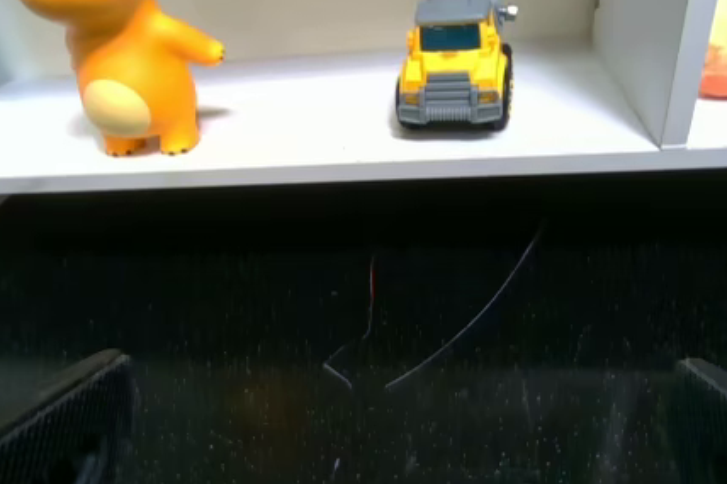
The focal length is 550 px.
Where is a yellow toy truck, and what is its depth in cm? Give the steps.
Pixel: (456, 70)
Endpoints: (408, 49), (509, 56)
Apparent span = sqrt((509 - 408)^2 + (56 - 49)^2) = 101 px
True span: about 5.5 cm
Distance from the camera = focal length * true span / apparent span = 550 * 5.5 / 101 = 30.0 cm
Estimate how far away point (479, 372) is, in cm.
29.3
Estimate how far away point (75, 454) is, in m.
0.08
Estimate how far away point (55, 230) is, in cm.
47.1
